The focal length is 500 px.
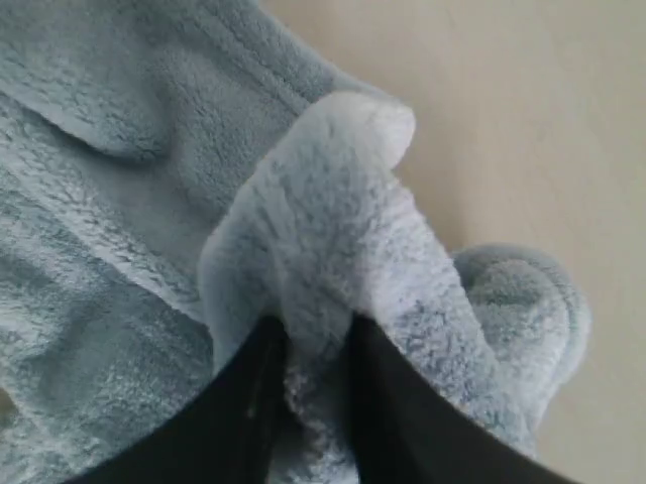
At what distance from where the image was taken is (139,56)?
19.4cm

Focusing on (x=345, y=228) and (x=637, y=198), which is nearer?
(x=345, y=228)

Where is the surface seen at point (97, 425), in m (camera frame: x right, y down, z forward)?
(-0.081, 0.074, 0.182)

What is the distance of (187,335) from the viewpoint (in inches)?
7.35

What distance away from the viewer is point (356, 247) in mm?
113

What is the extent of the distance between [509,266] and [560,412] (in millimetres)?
71

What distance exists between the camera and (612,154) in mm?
215

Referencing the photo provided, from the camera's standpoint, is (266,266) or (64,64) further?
(64,64)

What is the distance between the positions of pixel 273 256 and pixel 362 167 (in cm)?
3.0

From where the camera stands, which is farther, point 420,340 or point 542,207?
point 542,207

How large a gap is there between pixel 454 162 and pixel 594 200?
6.5 cm

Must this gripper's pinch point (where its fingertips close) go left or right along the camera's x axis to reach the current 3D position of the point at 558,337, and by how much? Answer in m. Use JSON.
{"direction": "right", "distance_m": 0.080}

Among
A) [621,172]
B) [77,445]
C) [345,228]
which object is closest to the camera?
[345,228]

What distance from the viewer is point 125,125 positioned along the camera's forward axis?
18.7 cm

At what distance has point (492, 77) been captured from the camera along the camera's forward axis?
0.688ft

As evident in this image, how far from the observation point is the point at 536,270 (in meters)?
0.183

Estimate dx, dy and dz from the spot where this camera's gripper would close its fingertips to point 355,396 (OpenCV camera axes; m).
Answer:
(0.008, 0.006, -0.014)

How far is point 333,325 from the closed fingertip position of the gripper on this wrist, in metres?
0.014

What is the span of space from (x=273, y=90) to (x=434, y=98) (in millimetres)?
66

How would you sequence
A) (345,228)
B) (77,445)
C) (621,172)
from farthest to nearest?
(621,172) → (77,445) → (345,228)

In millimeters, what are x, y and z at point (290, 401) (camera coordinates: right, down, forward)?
(-6, 38, 105)

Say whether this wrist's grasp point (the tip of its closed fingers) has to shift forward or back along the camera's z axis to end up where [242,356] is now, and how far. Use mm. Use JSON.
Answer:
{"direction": "back", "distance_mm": 25}

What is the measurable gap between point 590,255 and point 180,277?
0.549ft

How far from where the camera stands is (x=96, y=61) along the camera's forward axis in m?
0.188

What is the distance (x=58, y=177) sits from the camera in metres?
0.182

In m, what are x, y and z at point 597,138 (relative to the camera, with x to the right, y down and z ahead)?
(0.118, -0.035, 0.215)

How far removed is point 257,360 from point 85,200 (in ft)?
0.395
